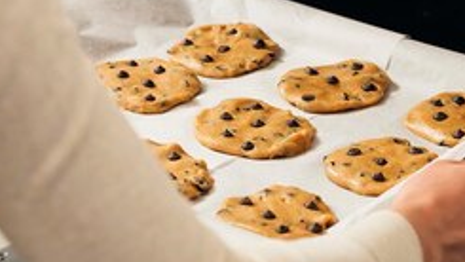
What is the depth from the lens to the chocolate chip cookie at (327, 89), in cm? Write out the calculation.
Edge pixels: (280, 96), (390, 79)
Real size across the view ≈ 10.6 cm
Size in pixels = √((390 - 280)² + (96 - 79)²) = 111 px
Focal length ≈ 1640 px
Depth = focal length · real size / size in pixels = 1640 · 10.6 / 111 = 156.6 cm
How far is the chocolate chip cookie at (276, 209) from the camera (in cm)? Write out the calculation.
Edge pixels: (216, 210), (337, 221)
Real size across the view ≈ 10.2 cm
Size in pixels = √((337 - 216)² + (221 - 210)²) = 121 px
Depth = focal length · real size / size in pixels = 1640 · 10.2 / 121 = 138.2 cm
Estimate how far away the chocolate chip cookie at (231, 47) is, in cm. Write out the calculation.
Edge pixels: (168, 53), (281, 49)
Real size across the view ≈ 11.4 cm
Size in pixels = √((281 - 168)² + (53 - 49)²) = 113 px
Depth = focal length · real size / size in pixels = 1640 · 11.4 / 113 = 165.5 cm
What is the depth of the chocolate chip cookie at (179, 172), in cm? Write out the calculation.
Edge pixels: (157, 141), (197, 201)
Real size across the view ≈ 6.4 cm
Size in pixels = √((197 - 157)² + (201 - 141)²) = 72 px
Depth = focal length · real size / size in pixels = 1640 · 6.4 / 72 = 145.8 cm
